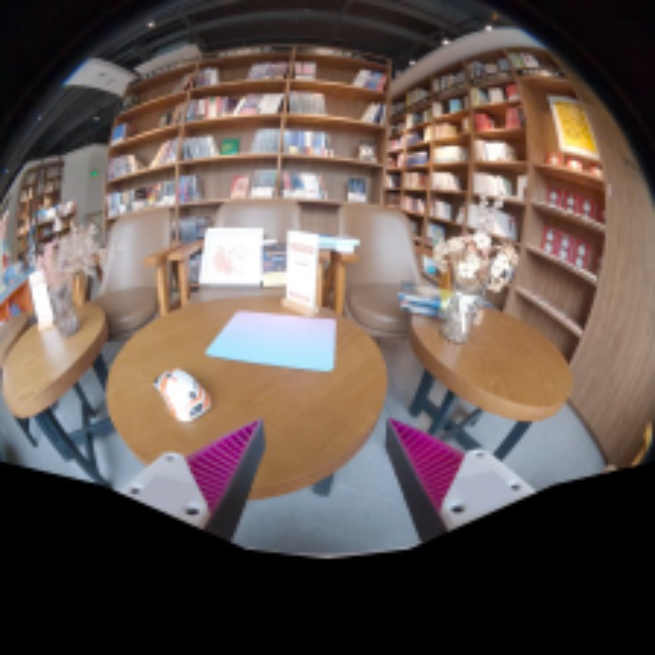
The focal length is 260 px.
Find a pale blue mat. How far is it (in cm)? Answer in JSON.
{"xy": [273, 343], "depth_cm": 53.7}
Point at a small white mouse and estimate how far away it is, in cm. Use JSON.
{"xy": [185, 393], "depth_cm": 33.1}
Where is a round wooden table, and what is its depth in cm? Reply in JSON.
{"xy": [293, 410], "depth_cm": 38.0}
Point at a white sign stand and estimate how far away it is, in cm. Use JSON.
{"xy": [302, 267], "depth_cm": 64.4}
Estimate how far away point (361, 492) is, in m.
0.707
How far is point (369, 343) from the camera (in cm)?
57.6
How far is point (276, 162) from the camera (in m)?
1.859
